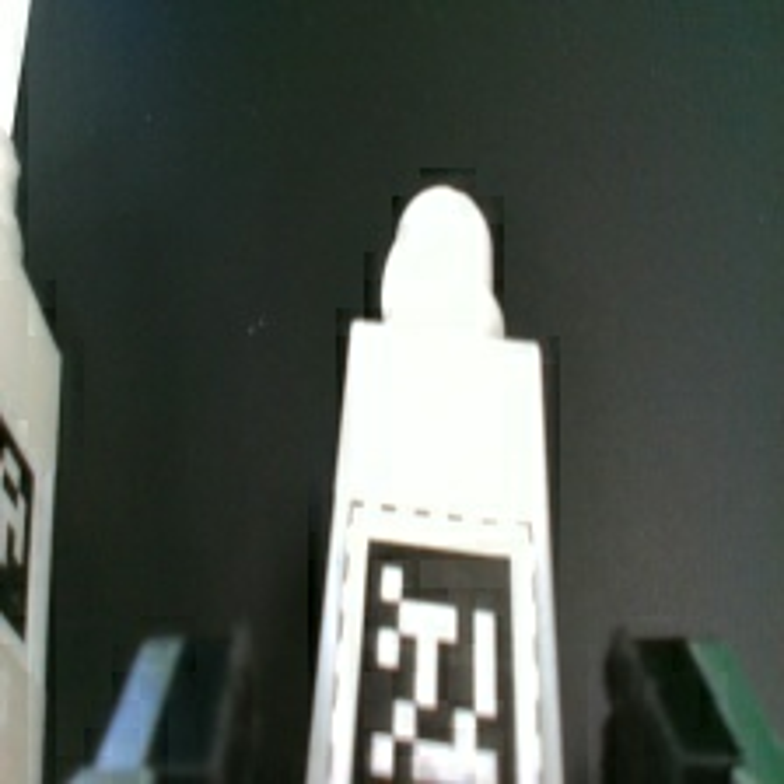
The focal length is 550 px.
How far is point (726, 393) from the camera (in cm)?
12.3
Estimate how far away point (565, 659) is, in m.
0.10
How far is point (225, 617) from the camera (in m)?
0.10
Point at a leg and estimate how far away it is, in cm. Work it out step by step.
Location: (439, 456)
Edge pixels: (337, 484), (547, 484)
Size in the image = 547 - 337 = 210 px
Actual size: about 3.0 cm
Distance from the camera = focal length * actual size / size in the image = 550 * 3.0 / 210 = 7.9 cm
